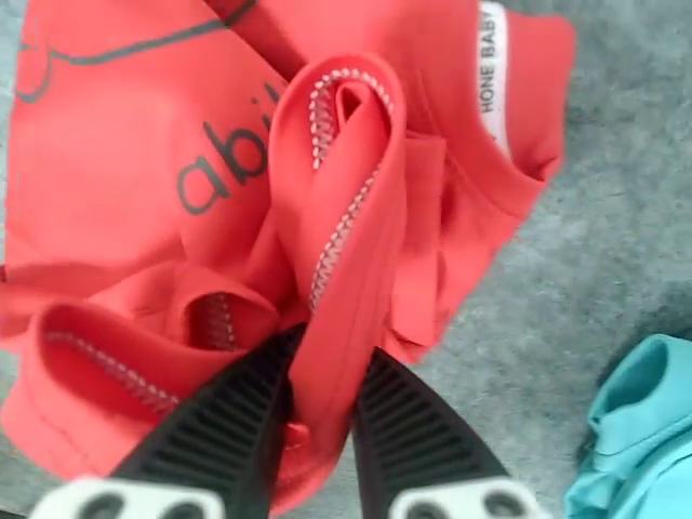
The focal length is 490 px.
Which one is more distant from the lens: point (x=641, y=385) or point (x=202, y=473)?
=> point (x=641, y=385)
